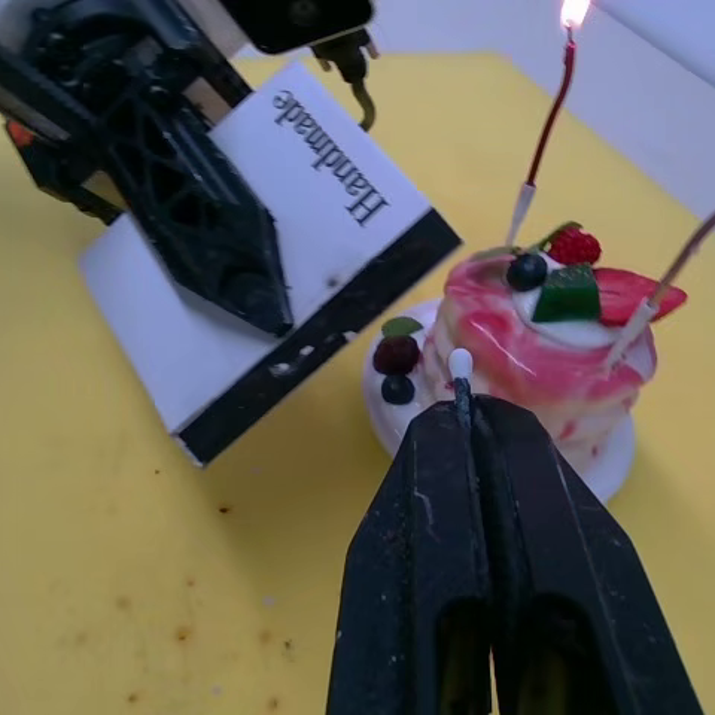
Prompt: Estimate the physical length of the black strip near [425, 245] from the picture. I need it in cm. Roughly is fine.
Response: 8

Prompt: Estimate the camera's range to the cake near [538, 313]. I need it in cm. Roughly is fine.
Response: 20

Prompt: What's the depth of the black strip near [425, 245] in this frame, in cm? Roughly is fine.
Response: 14

